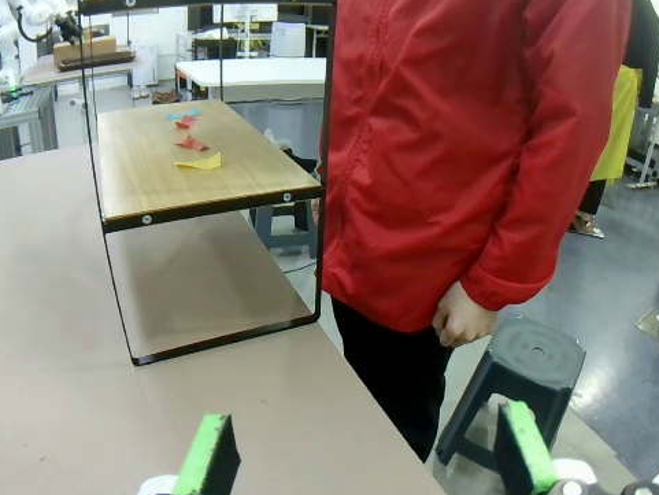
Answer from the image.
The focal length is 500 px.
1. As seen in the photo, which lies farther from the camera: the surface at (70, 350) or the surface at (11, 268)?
surface at (11, 268)
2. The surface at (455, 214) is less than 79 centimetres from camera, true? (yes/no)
yes
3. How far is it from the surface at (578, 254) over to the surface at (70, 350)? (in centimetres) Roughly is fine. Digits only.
252
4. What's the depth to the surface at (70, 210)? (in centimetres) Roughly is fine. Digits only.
86
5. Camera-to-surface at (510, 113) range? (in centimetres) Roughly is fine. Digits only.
50
